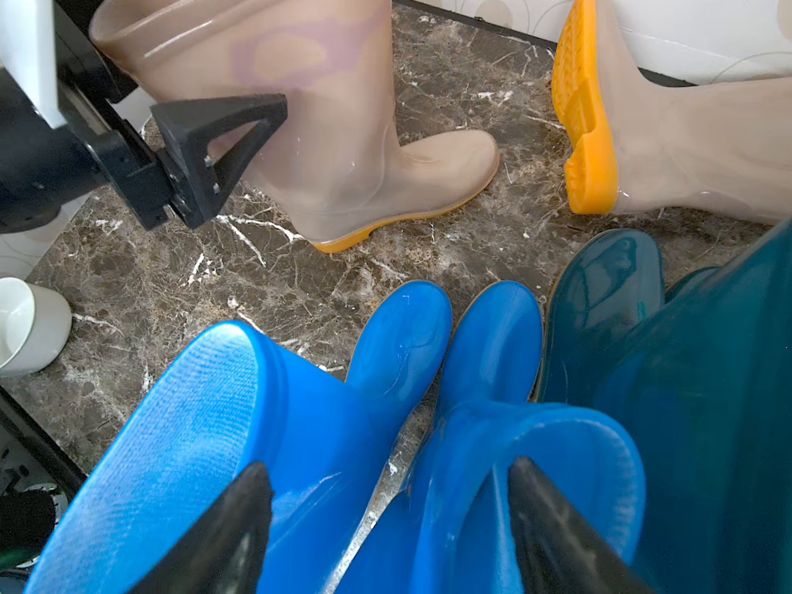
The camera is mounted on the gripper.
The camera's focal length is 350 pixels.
- If the gripper were lined up over the beige rain boot seen at (732, 148) but meant to reach the bright blue rain boot seen at (241, 403), which way should it shift in the image, left or right?
a: left
b: right
- a
- If the photo were cut vertically halfway between the bright blue rain boot seen at (241, 403) and the beige rain boot seen at (732, 148), would the beige rain boot seen at (732, 148) be on the left or right piece?
a: left
b: right
- b
